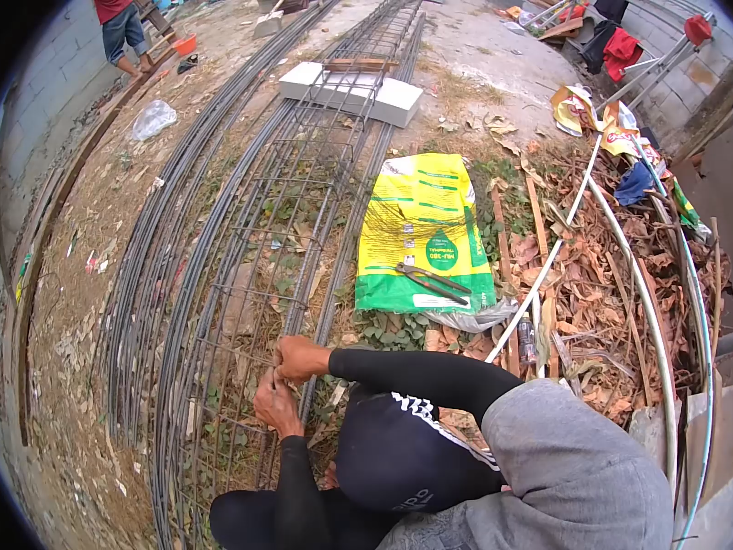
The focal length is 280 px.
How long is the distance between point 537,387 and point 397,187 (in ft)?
2.100

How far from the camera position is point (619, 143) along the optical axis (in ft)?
2.547

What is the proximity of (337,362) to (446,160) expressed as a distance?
2.179 ft

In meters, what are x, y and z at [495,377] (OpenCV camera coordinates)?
(0.176, 0.141, 0.340)

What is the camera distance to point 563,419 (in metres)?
0.187

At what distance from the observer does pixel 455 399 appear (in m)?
0.348

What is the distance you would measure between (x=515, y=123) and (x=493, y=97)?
7.33 inches

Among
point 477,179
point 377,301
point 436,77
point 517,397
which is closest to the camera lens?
point 517,397

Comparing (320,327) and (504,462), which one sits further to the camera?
(320,327)

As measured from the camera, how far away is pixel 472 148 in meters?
0.926

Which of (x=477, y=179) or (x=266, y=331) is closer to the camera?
(x=266, y=331)

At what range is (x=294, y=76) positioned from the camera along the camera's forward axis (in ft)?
2.895

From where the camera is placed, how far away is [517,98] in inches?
41.71

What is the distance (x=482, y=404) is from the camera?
32.9 cm

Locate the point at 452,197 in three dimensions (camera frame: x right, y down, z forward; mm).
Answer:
(258, -239, 803)

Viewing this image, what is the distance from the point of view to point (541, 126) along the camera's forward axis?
0.992 meters

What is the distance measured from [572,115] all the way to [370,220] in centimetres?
119.3

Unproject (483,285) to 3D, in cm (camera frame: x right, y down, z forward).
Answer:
(32.6, 2.8, 73.8)

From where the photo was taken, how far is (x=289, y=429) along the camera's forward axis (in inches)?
17.55

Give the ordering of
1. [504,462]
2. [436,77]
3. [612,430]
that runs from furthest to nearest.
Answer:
[436,77]
[504,462]
[612,430]

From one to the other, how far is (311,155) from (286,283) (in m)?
0.475

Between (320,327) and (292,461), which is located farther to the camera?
(320,327)

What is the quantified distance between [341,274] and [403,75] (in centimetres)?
100.9
